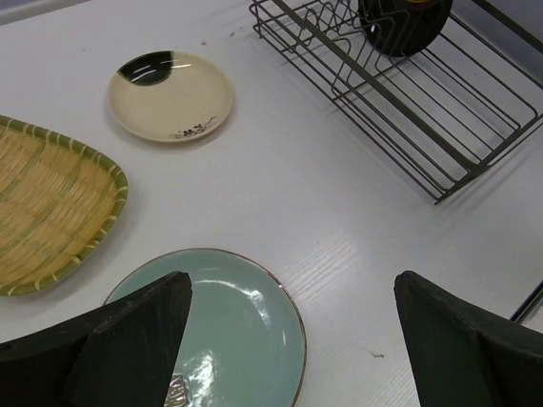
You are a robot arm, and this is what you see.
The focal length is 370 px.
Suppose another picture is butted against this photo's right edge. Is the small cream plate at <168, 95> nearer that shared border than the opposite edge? no
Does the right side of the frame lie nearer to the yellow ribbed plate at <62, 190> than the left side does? no
